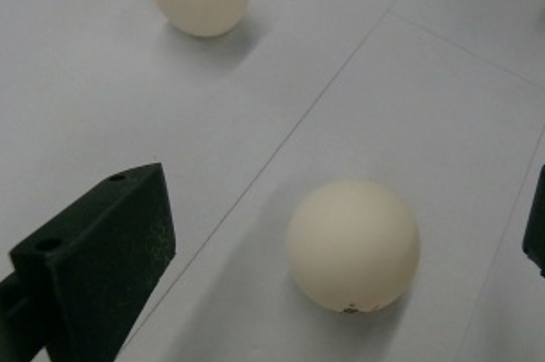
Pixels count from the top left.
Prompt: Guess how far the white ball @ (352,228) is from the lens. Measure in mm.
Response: The white ball @ (352,228) sits about 102 millimeters away.

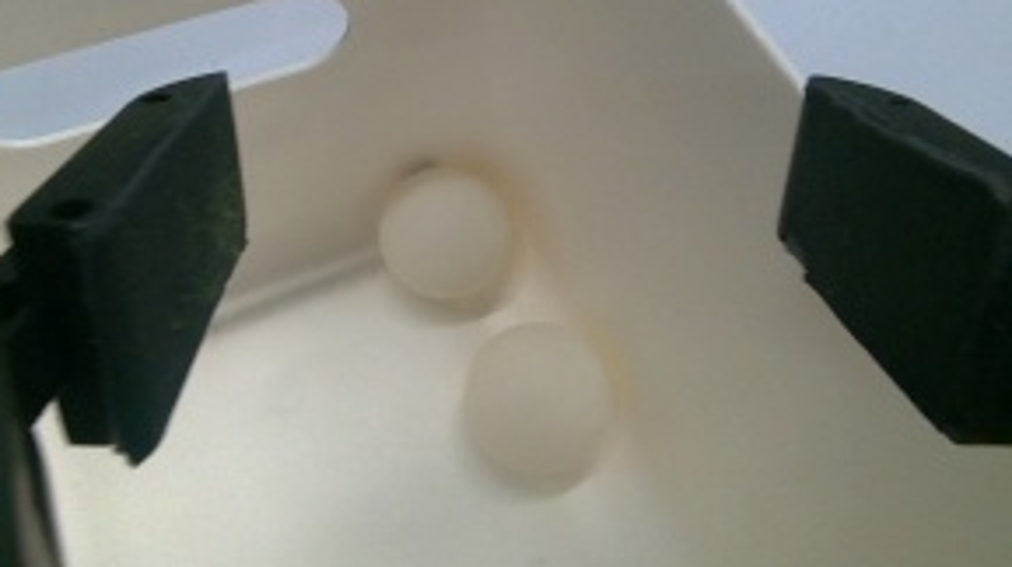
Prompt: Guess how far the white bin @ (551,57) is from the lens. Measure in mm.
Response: The white bin @ (551,57) sits about 178 millimeters away.

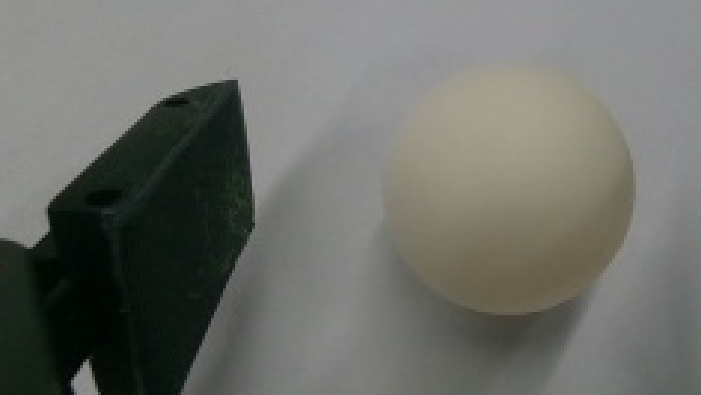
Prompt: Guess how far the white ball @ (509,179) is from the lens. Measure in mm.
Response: The white ball @ (509,179) sits about 87 millimeters away.

